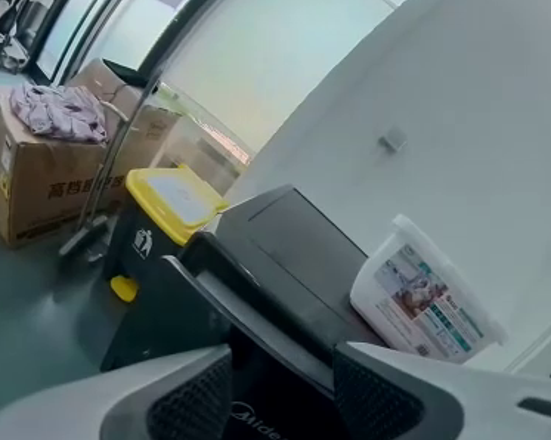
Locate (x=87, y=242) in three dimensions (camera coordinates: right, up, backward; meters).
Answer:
(-0.734, -0.077, -0.722)

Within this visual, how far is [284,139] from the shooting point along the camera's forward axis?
87.8cm

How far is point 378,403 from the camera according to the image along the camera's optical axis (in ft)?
0.186

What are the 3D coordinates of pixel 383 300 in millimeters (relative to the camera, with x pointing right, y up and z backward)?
(98, -72, -181)

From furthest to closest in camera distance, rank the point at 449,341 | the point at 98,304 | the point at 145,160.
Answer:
the point at 145,160 → the point at 98,304 → the point at 449,341

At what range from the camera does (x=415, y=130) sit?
80.3 centimetres

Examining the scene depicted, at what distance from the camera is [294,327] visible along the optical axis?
0.414 feet

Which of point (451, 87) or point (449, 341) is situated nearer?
point (449, 341)

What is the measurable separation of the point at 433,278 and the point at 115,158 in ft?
2.740

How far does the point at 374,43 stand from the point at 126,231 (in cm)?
120.3

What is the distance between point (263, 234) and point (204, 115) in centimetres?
128.0

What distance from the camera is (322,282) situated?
0.654ft

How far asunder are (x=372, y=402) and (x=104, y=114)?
1.133 metres

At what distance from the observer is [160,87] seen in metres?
1.223

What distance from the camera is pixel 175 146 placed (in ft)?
4.473

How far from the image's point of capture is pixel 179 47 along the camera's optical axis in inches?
45.05

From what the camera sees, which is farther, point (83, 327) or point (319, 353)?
point (83, 327)

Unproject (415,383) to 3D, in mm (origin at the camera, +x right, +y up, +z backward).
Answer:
(41, -47, -48)

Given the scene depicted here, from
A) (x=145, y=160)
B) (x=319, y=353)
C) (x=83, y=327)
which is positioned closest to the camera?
(x=319, y=353)

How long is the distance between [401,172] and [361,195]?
0.649 ft

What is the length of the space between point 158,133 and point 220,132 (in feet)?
1.192

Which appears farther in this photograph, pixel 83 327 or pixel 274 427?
pixel 83 327

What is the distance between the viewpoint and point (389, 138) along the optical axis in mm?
827
